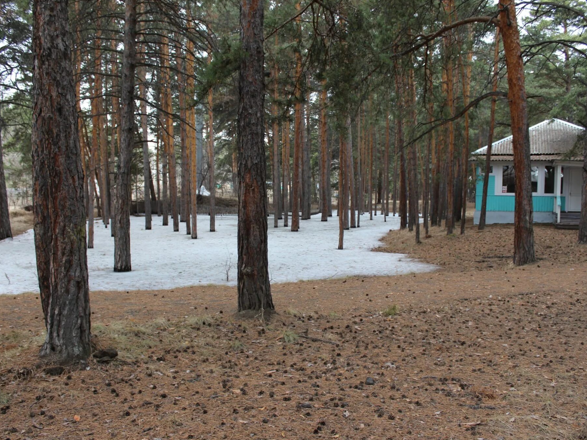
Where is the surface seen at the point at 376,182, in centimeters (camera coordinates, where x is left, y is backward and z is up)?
(-955, -5275, 433)

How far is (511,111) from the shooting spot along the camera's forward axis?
10.7 m

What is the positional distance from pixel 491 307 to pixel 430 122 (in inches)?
228

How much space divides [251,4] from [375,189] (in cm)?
5401

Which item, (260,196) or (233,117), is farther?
(233,117)

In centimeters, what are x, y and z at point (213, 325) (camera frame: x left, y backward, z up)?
(96, -548, -126)

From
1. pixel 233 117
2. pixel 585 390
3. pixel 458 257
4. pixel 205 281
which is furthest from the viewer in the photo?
pixel 233 117

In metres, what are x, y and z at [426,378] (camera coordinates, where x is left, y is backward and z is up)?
(-1.22, -4.17, -1.44)

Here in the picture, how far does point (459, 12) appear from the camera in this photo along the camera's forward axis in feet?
50.8

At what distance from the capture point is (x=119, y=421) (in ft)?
10.4

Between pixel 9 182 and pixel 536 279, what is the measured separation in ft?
148

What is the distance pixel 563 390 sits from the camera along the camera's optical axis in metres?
3.76

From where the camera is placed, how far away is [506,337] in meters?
5.34

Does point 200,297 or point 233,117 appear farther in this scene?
point 233,117

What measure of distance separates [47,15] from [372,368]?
13.8 ft

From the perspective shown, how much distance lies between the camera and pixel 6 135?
67.6 ft

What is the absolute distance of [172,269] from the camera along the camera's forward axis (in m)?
12.0

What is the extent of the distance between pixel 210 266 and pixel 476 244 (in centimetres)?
887

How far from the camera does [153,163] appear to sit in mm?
57784

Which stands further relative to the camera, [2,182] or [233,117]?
[233,117]

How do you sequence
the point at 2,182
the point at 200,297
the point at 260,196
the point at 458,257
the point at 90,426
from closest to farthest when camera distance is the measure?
the point at 90,426
the point at 260,196
the point at 200,297
the point at 458,257
the point at 2,182

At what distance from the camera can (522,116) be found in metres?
10.4

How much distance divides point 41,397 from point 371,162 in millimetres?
30058
